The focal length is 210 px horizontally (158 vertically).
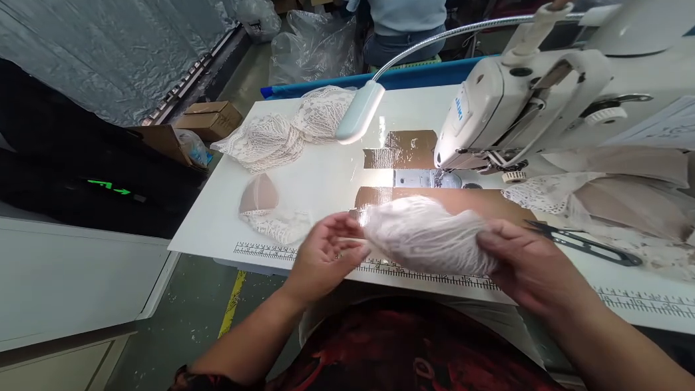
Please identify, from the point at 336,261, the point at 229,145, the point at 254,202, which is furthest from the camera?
the point at 229,145

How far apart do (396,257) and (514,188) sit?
0.778 feet

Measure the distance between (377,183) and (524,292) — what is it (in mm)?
237

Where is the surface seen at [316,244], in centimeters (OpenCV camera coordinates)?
(-3.7, 7.4, 23.7)

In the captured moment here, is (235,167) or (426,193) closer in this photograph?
(426,193)

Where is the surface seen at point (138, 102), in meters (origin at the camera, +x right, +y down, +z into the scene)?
(-1.434, -0.844, 1.202)

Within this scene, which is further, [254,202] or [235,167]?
[235,167]

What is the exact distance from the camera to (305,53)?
108.2 cm

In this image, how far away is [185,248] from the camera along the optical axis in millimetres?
336

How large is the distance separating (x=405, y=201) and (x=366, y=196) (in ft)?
0.377

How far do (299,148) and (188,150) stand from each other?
4.329 ft

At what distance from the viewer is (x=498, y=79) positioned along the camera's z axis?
163 millimetres

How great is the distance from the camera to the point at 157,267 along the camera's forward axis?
3.296ft

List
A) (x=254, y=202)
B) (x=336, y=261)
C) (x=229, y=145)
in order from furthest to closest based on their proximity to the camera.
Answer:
(x=229, y=145) → (x=254, y=202) → (x=336, y=261)

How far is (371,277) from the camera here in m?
0.293

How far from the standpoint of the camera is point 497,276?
243 millimetres

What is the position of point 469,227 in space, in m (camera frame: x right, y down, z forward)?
(0.113, 0.039, 0.215)

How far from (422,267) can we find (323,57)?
56.23 inches

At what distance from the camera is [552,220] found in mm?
319

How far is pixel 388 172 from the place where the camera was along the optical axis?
380mm

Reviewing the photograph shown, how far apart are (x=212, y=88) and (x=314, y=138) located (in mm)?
2159

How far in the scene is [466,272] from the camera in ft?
0.739
